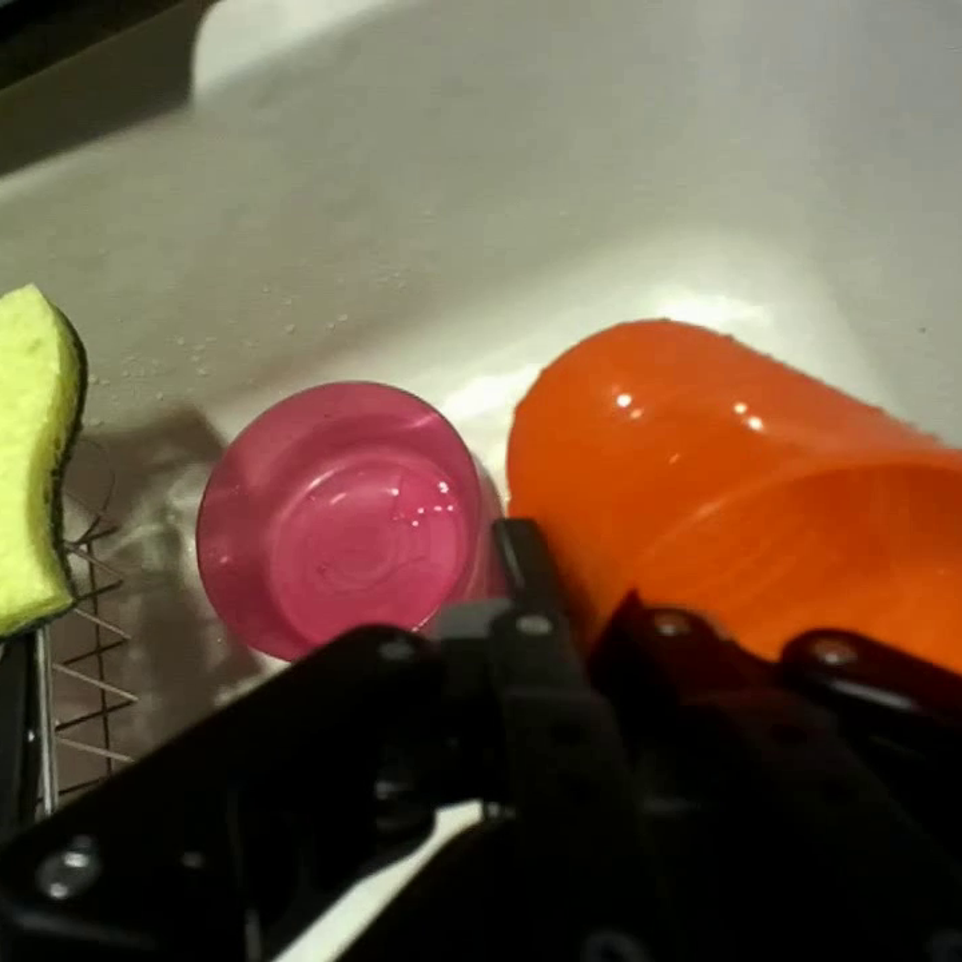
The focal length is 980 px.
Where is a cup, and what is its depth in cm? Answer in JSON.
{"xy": [691, 453], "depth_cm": 14.7}
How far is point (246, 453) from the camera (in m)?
0.428
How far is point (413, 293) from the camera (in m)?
0.428
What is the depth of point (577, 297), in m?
0.443
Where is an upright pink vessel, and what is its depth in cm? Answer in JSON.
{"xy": [344, 521], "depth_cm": 43.9}
